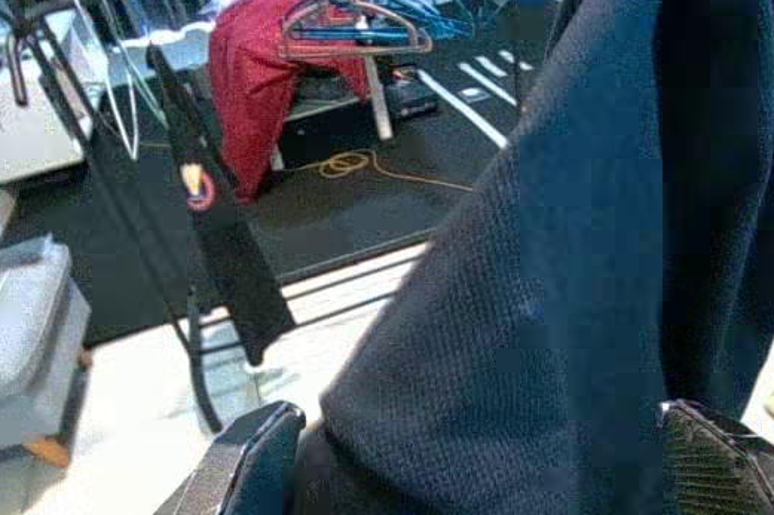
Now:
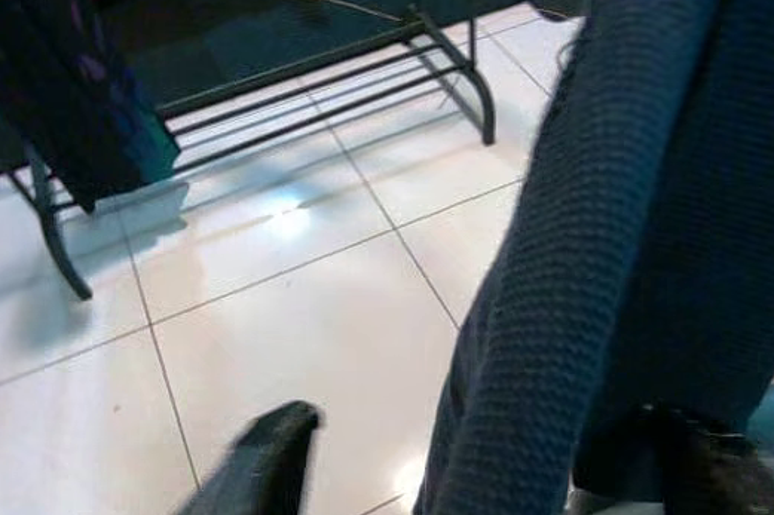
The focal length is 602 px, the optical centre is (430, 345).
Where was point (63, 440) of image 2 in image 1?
out of view
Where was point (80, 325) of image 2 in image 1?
hidden
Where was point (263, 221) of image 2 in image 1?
hidden
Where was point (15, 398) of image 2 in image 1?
out of view
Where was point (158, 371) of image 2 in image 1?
hidden
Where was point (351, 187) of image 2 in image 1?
hidden
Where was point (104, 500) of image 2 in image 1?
out of view
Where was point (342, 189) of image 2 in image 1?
hidden
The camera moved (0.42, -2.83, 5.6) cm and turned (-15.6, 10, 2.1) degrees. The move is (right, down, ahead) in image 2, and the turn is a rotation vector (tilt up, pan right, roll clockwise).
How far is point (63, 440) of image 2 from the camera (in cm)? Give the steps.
In image 1: out of view, so can't triangulate
Depth by eye ≈ 90.1 cm
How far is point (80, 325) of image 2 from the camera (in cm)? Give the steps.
In image 1: hidden, so can't triangulate
Depth by eye ≈ 98.3 cm
